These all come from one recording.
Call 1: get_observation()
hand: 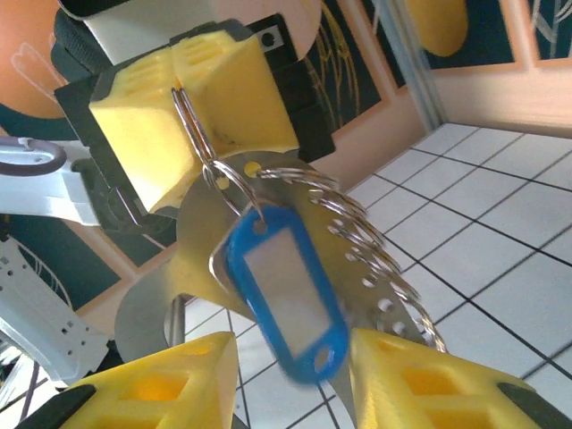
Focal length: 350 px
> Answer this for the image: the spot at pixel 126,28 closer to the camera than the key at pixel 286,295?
No.
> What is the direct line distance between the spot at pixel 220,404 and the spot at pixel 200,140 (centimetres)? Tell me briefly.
Around 5.8 cm, point to point.
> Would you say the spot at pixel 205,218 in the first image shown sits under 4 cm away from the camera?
No.
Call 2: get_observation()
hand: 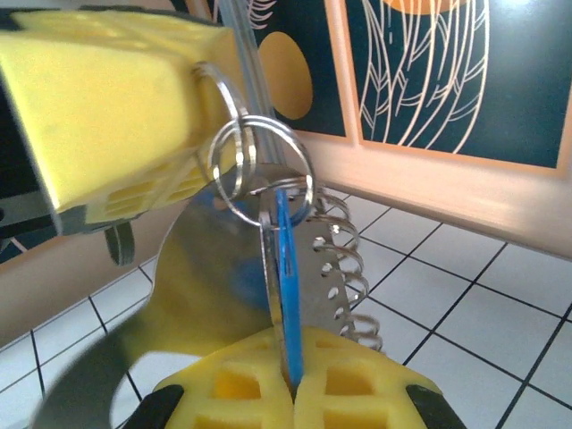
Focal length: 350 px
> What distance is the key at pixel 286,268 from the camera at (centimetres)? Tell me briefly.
Estimated at 7.4 cm.
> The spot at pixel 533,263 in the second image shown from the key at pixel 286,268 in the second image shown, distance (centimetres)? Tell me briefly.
roughly 51.4 cm
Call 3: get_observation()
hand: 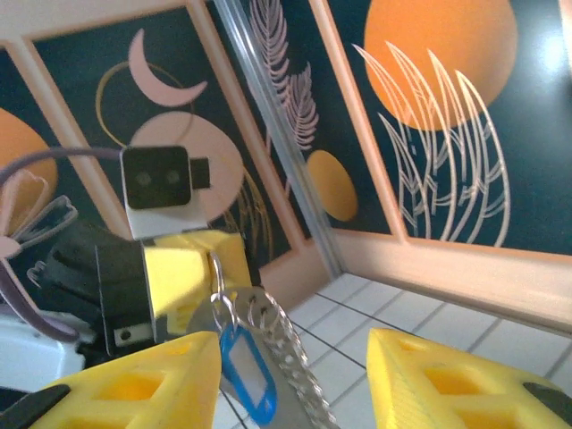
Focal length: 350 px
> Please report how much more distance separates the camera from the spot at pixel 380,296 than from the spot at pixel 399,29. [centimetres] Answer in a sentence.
The gap is 24.8 cm.
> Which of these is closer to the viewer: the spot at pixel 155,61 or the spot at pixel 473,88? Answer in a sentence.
The spot at pixel 473,88 is closer to the camera.
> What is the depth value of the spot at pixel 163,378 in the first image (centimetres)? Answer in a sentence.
I'd say 7.1 cm.
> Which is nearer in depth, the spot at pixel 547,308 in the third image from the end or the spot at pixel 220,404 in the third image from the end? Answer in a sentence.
The spot at pixel 220,404 in the third image from the end is closer.
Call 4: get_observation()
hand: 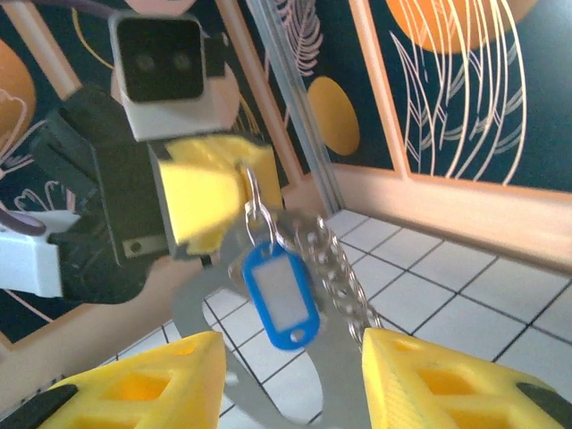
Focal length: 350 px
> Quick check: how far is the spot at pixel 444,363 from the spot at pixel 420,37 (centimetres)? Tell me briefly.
Just about 54.0 cm.
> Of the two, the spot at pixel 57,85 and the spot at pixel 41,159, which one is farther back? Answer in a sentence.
I think the spot at pixel 57,85.
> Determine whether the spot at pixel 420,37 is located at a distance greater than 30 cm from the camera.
Yes.
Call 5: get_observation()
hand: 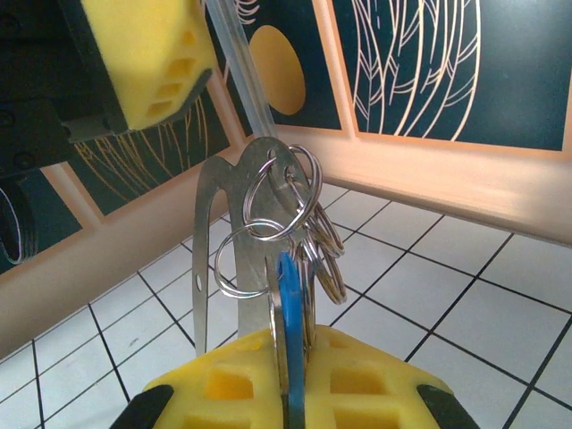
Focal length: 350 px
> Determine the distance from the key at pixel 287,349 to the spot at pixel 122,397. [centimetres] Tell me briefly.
approx 48.2 cm
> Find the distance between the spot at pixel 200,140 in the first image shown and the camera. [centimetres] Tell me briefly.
About 8.0 cm from the camera.
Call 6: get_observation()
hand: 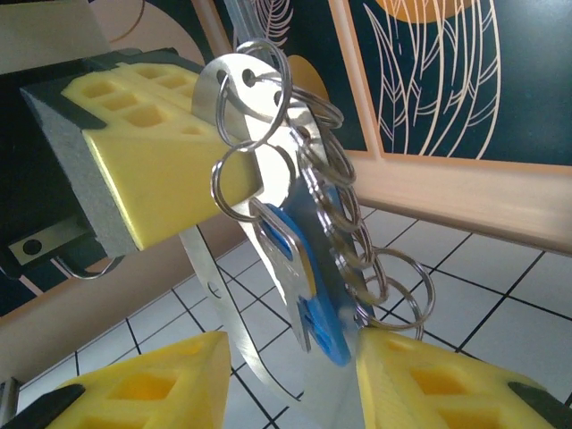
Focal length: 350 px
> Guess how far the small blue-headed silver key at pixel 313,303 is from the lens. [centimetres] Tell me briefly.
Around 8.8 cm.
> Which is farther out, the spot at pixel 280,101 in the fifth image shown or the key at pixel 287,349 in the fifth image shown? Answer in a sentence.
That would be the spot at pixel 280,101 in the fifth image shown.
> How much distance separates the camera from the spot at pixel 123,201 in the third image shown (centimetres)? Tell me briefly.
72.0 cm.
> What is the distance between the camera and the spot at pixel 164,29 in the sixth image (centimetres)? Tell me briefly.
Roughly 67.7 cm from the viewpoint.
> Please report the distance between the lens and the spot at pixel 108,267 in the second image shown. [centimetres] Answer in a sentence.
The depth is 70.5 cm.
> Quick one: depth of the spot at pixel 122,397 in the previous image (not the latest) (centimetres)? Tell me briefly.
44.7 cm.
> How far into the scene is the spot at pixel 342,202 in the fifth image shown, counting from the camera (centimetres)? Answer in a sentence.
It's roughly 67.3 cm from the lens.
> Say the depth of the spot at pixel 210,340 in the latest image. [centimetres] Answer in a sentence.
That's 8.2 cm.
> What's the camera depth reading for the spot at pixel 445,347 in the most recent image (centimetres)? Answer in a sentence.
The spot at pixel 445,347 in the most recent image sits about 39.9 cm away.
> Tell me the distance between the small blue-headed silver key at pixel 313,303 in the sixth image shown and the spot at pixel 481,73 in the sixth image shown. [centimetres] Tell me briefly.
About 47.4 cm, straight-line.
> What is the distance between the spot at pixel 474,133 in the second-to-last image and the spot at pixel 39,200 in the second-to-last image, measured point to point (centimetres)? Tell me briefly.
About 70.4 cm.
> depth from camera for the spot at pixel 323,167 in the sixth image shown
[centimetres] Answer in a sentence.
It's roughly 7.5 cm from the lens.
